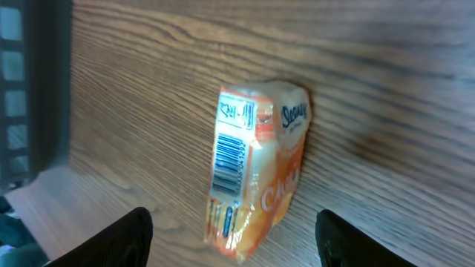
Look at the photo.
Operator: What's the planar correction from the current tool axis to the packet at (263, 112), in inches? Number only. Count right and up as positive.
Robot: 0.4, 1.6
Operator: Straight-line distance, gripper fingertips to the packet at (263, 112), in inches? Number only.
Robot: 1.7
